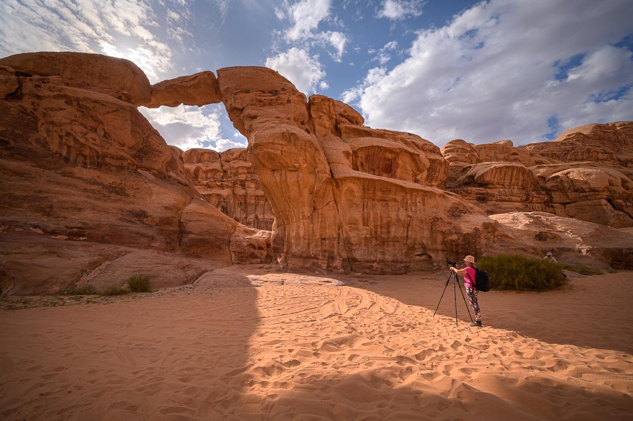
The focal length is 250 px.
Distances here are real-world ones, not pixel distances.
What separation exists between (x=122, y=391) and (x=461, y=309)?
733 centimetres

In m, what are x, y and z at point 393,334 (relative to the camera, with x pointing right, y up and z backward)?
(1.48, -2.37, -4.88)

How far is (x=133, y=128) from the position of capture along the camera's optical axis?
44.6 feet

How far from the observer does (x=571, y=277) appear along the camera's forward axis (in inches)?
392

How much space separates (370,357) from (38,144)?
15946mm

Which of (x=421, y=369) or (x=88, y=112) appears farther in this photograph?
(x=88, y=112)

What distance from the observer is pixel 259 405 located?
252cm

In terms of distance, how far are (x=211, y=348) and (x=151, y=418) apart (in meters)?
1.69

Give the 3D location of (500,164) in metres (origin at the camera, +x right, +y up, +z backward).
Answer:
(17.33, 4.38, -24.02)

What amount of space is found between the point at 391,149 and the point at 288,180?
695 centimetres

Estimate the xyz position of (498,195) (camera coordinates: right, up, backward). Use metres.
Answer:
(16.66, 1.39, -23.23)

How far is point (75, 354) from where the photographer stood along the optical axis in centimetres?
359

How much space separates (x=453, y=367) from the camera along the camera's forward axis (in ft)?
11.2

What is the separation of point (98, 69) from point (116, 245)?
10.9 m

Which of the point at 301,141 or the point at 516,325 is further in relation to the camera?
the point at 301,141

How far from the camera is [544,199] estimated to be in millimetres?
23016

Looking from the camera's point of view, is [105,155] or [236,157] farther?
[236,157]

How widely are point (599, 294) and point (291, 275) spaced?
1056 centimetres

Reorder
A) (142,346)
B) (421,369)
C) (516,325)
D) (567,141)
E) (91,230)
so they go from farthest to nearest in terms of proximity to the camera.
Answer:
(567,141), (91,230), (516,325), (142,346), (421,369)

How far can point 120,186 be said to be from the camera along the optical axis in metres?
12.6

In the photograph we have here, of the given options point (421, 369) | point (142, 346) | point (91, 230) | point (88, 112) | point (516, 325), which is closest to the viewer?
point (421, 369)

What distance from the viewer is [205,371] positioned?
3.26 m

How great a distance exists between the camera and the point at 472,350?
4.08m
